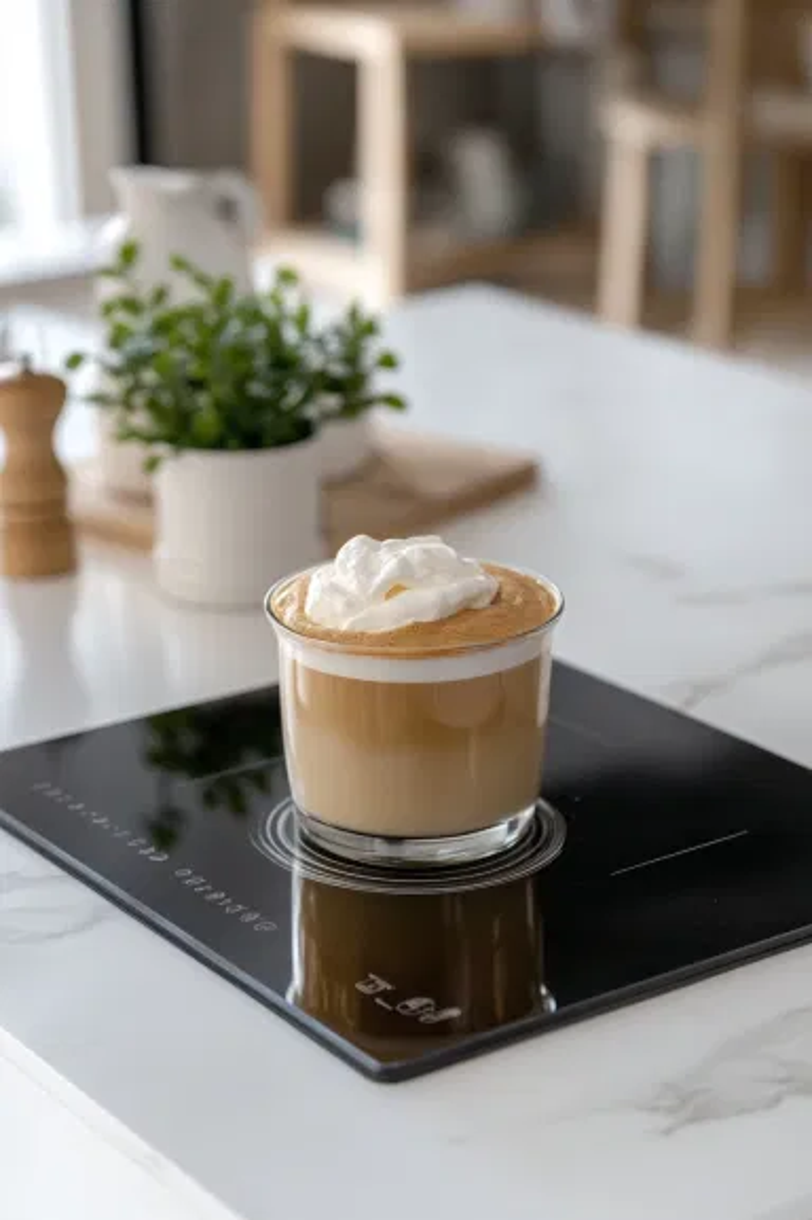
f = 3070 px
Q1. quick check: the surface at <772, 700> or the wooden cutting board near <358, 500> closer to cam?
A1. the surface at <772, 700>

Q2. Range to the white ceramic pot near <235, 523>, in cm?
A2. That's 136.1 cm.

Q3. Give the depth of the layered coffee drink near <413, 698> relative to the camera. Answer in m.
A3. Its depth is about 1.086 m.

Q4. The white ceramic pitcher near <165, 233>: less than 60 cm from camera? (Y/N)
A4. N

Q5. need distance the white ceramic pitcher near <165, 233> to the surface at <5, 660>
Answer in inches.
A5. Roughly 10.6 in in a straight line.

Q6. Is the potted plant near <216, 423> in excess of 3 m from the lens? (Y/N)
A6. N

